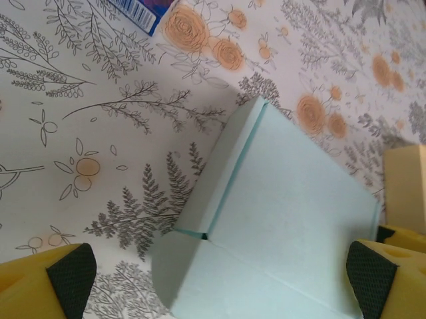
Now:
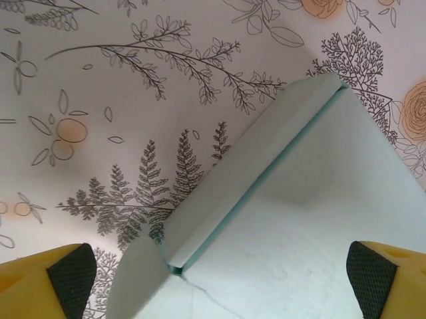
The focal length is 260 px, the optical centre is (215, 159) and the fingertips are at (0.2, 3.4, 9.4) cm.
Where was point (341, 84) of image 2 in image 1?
[264, 101]
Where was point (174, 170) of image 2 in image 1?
[167, 183]
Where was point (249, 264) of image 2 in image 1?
[247, 224]
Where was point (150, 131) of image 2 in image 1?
[145, 158]
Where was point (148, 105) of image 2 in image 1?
[140, 139]
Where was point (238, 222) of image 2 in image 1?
[233, 195]
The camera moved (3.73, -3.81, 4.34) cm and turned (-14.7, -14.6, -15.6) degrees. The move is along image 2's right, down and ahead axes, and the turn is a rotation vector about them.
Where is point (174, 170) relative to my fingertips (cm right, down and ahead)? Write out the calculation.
Same point in image 1: (167, 183)
Lens distortion: small
Without the rotation = (167, 183) rotated by (14.7, 14.6, 15.6) degrees = (238, 112)
Parallax in x = 238 - 174 = 64 px
Pixels from centre = 238 - 215 = 23 px
Depth = (focal length * move right - pixels from centre * move ahead) / parallax = (260 * 3.73 - 23 * 4.34) / 64 = (969.8 - 99.82) / 64 = 869.98 / 64 = 13.6 cm
Right of the camera = (x - centre x) * depth / focal length = (174 - 215) * 13.6 / 260 = -2.1 cm
Down from the camera = (y - centre y) * depth / focal length = (170 - 159) * 13.6 / 260 = 0.6 cm
From the fingertips = (right, down, depth) - fingertips = (-2.1, 0.6, 13.6) - (0.2, 3.4, 9.4) = (-2.3, -2.8, 4.2) cm
Between the fingers? no
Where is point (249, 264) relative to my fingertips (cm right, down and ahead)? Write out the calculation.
Same point in image 1: (247, 224)
Lens distortion: small
Without the rotation = (247, 224) rotated by (14.7, 14.6, 15.6) degrees = (305, 174)
Parallax in y = 174 - 264 = -90 px
Pixels from centre = 174 - 159 = 15 px
Depth = (focal length * move down - pixels from centre * move ahead) / parallax = (260 * (-3.81) - 15 * 4.34) / (-90) = (-990.6 - 65.1) / (-90) = -1055.7 / (-90) = 11.7 cm
Right of the camera = (x - centre x) * depth / focal length = (249 - 215) * 11.7 / 260 = 1.5 cm
Down from the camera = (y - centre y) * depth / focal length = (264 - 159) * 11.7 / 260 = 4.7 cm
From the fingertips = (right, down, depth) - fingertips = (1.5, 4.7, 11.7) - (0.2, 3.4, 9.4) = (1.3, 1.3, 2.3) cm
Between the fingers? no
